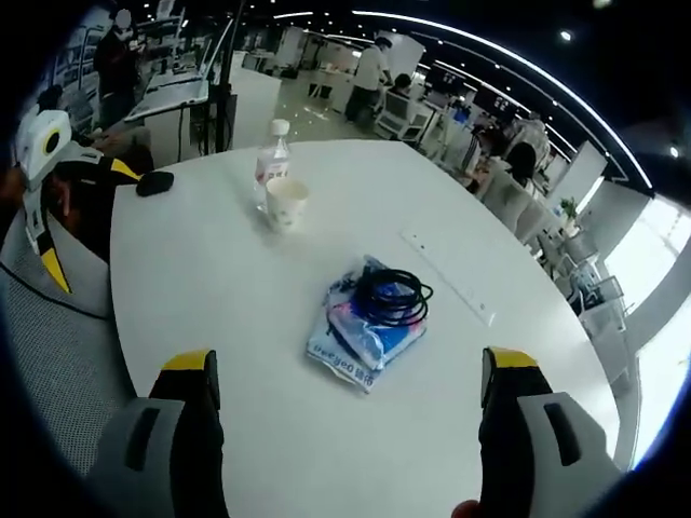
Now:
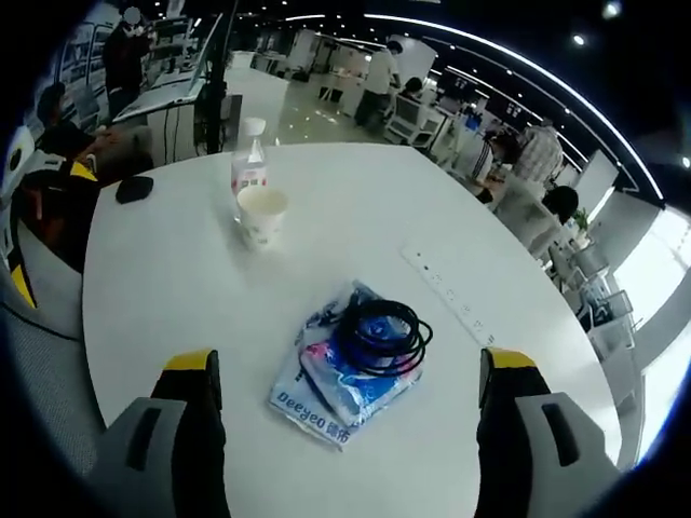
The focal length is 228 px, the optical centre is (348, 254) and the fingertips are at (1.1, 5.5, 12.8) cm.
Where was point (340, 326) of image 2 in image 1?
[358, 290]
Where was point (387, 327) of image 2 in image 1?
[395, 291]
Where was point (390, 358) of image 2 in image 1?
[401, 312]
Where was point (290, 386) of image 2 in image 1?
[322, 340]
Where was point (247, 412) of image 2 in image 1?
[286, 366]
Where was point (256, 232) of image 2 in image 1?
[283, 215]
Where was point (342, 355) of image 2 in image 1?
[363, 311]
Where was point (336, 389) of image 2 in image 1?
[361, 336]
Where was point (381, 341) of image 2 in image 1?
[393, 298]
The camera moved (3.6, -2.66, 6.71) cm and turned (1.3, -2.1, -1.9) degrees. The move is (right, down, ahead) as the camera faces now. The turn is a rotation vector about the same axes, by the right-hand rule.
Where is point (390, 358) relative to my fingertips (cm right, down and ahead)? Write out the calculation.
Match in image 1: (401, 312)
Lens distortion: too large to triangulate
Depth ~ 23.8 cm
Right of the camera ~ 4.8 cm
Down from the camera ~ 12.0 cm
Offset = (right, down, depth) - fingertips = (4.8, 12.0, 23.8) - (1.1, 5.5, 12.8) = (3.7, 6.5, 11.0) cm
If I closed now, would that point be between the fingertips? no
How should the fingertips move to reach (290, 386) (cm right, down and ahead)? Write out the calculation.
Match in image 1: (322, 340)
Lens distortion: too large to triangulate
Depth ~ 21.0 cm
Right of the camera ~ -6.1 cm
Down from the camera ~ 14.3 cm
Offset = (right, down, depth) - fingertips = (-6.1, 14.3, 21.0) - (1.1, 5.5, 12.8) = (-7.2, 8.8, 8.2) cm
If I closed now, would that point be between the fingertips? no
